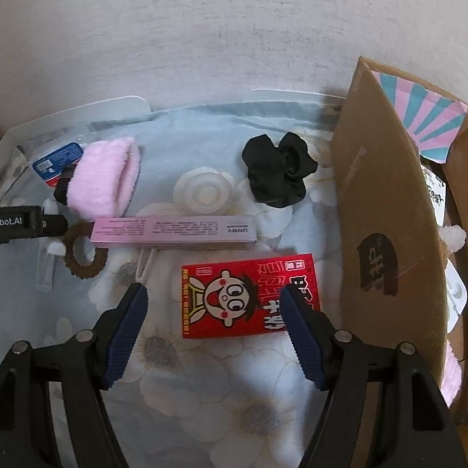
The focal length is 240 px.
Pulling the cardboard box at 393,302 toward the side edge of the photo it's closest to: right or left? Return JSON.
Answer:
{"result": "right"}
If the robot turned its wrist camera as little as possible so that the cardboard box at 393,302 just slipped out of view, would it turn left or right? Return JSON.
Answer:
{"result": "left"}
